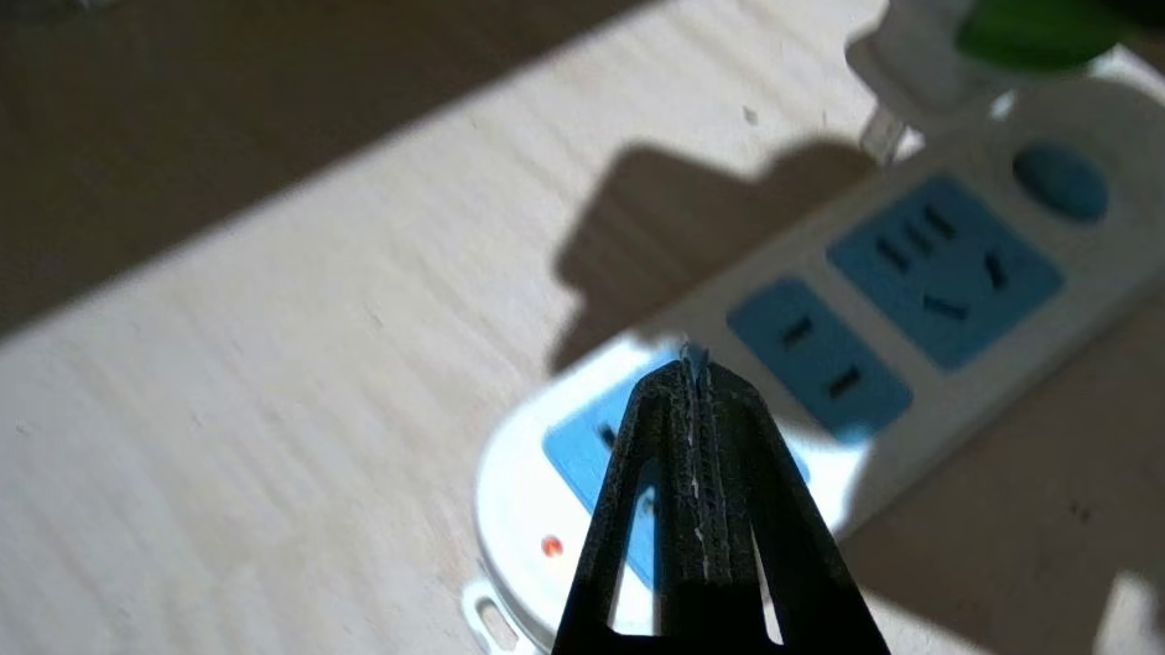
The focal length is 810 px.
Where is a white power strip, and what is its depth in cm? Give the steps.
Location: (963, 268)
Edges: (760, 250), (907, 484)
Size in pixels = √((907 − 760)² + (484 − 250)²) = 276 px
Physical size ≈ 5.6 cm
Depth = focal length × physical size / size in pixels = 810 × 5.6 / 276 = 16.4 cm
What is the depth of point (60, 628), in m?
0.162
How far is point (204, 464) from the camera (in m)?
0.177
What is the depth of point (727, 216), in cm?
20.8
